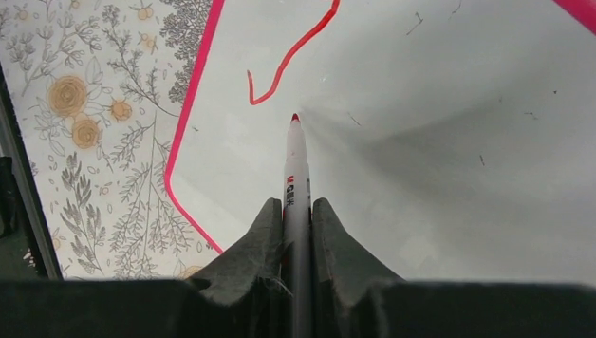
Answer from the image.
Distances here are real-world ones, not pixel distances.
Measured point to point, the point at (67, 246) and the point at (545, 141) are thirty-eight centimetres apart.
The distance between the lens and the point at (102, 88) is thirty-eight centimetres.
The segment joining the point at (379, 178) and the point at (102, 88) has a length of thirty centimetres.
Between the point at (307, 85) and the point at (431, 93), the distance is six centimetres.
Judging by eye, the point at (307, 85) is eighteen centimetres from the camera.
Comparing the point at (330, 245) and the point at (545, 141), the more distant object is the point at (545, 141).
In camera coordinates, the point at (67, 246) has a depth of thirty-seven centimetres.
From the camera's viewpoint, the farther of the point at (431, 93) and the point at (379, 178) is the point at (379, 178).
